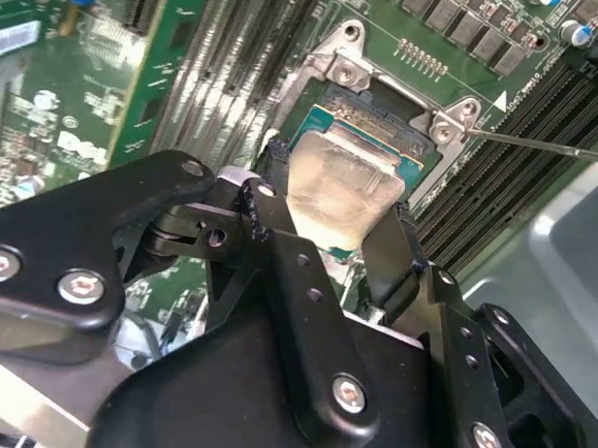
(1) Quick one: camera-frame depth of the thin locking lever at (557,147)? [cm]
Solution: Approx. 12.0 cm.
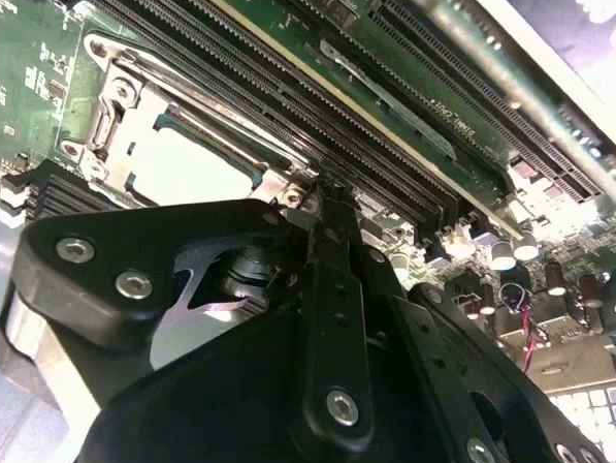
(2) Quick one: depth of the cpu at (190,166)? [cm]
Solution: Approx. 15.1 cm.
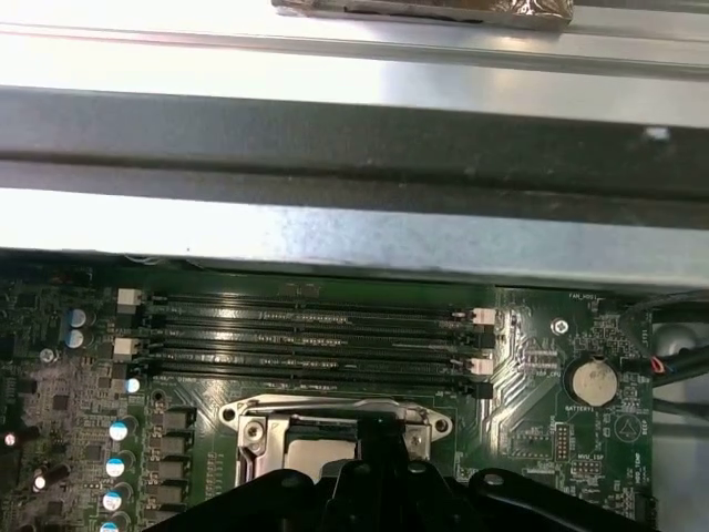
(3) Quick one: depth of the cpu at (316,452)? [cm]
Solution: Approx. 18.5 cm.
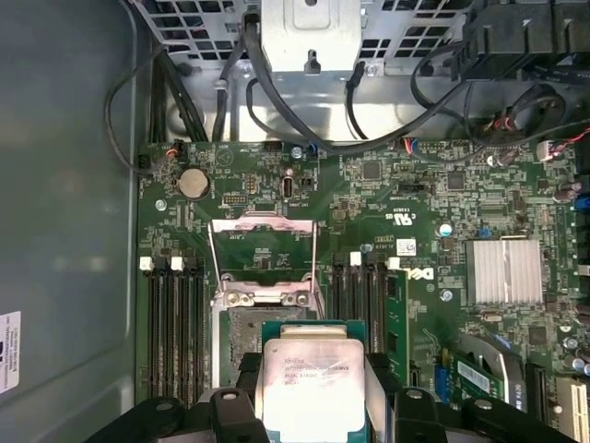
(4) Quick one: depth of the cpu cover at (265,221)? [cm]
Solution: Approx. 25.0 cm.
